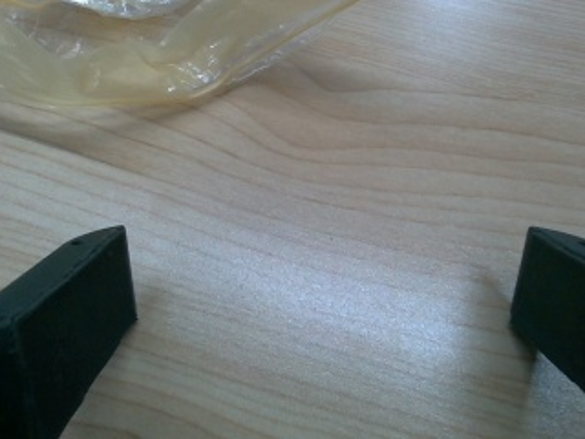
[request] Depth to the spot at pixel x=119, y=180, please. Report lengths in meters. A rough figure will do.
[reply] 0.11
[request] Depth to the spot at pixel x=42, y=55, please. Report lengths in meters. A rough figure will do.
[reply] 0.13
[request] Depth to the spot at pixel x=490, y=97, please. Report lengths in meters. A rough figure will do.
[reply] 0.13
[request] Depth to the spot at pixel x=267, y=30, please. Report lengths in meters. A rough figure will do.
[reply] 0.14
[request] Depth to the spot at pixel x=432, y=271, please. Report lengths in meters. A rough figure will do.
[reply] 0.10
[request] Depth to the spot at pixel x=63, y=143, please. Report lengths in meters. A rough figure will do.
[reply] 0.12
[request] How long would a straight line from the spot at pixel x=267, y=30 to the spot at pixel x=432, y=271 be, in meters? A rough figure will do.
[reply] 0.10
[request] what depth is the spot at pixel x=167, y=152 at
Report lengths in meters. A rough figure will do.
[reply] 0.12
